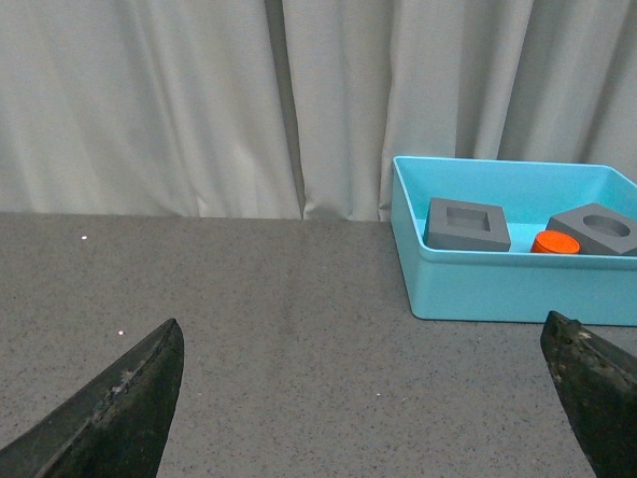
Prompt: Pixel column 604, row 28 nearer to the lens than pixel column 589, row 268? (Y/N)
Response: N.

